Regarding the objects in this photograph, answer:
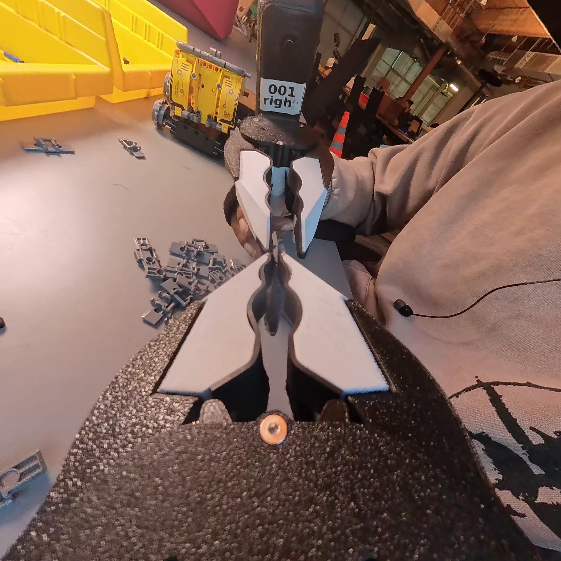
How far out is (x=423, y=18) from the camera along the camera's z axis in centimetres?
440.2

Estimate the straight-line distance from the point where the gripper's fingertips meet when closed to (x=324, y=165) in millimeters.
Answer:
104

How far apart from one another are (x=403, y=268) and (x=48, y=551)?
1.045ft

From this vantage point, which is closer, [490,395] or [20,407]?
[20,407]

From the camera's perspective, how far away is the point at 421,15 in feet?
14.372

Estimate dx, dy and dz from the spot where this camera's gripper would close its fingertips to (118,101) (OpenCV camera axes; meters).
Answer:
(-0.243, -0.255, 0.201)

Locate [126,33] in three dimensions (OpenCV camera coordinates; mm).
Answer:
(-277, -446, 425)

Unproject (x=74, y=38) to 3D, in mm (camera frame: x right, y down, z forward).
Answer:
(-241, -284, 276)

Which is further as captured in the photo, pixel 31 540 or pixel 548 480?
pixel 548 480

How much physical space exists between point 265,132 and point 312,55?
0.062 metres

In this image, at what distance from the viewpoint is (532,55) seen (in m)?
3.929

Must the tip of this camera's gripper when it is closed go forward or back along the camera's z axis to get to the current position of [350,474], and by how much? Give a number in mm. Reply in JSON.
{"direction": "back", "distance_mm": 107}

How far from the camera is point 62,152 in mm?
240

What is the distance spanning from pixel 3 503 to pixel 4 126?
312 mm

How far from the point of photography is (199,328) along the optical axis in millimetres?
83

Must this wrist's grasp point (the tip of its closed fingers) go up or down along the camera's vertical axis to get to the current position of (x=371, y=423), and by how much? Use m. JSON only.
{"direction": "down", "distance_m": 0.049}

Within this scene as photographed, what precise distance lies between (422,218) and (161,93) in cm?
50.3

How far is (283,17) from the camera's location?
0.522ft

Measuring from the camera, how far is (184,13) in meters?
0.710

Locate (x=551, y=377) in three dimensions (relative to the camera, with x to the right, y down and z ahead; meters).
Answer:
(0.185, 0.066, 0.161)

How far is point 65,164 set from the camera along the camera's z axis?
233 millimetres

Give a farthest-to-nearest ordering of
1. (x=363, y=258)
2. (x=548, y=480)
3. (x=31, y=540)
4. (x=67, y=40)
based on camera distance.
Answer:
(x=363, y=258) → (x=67, y=40) → (x=548, y=480) → (x=31, y=540)

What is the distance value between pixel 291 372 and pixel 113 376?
0.433ft

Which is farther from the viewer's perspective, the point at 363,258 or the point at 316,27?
the point at 363,258

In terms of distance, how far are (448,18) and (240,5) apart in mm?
4741

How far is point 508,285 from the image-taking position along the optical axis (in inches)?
7.67

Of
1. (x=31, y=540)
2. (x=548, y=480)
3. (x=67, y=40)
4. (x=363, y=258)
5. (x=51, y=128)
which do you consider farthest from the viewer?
(x=363, y=258)
